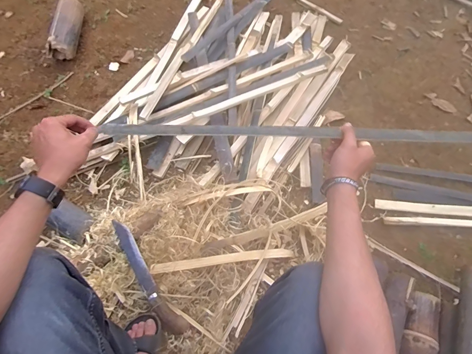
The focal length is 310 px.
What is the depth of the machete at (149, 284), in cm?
82.1
